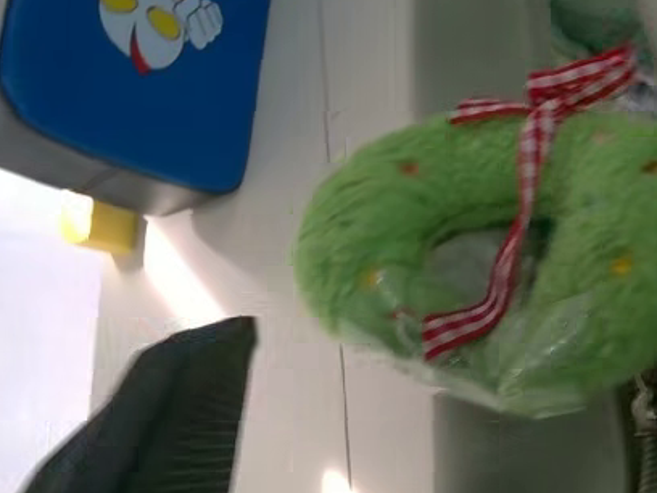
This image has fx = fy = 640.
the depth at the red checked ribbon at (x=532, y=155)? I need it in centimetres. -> Approx. 8.8 centimetres.
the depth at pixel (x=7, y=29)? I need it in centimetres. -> Approx. 43.8 centimetres.
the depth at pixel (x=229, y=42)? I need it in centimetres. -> Approx. 53.8 centimetres.
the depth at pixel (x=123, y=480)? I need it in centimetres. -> Approx. 6.4 centimetres.
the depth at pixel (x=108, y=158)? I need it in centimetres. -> Approx. 46.7 centimetres.
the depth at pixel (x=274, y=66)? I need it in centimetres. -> Approx. 54.3 centimetres.
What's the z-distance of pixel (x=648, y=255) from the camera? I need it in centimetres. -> Approx. 7.1 centimetres.
